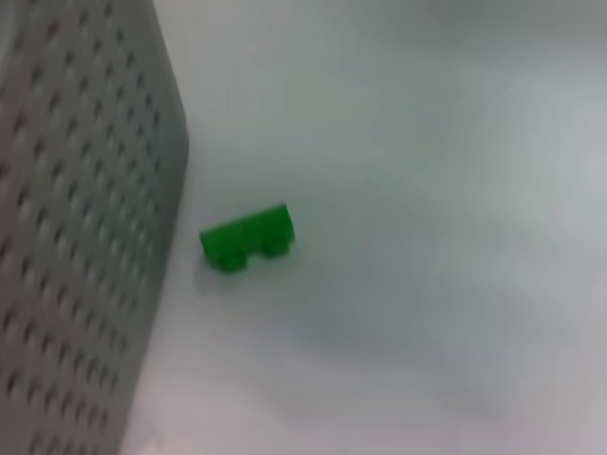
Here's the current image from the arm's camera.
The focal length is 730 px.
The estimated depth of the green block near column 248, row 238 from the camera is 25 centimetres.
